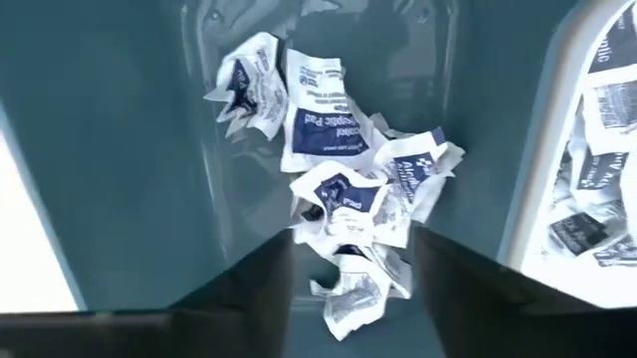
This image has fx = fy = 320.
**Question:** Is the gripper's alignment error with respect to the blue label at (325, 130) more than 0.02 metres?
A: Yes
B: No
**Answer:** A

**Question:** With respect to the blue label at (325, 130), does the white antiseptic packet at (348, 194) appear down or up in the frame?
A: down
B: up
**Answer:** A

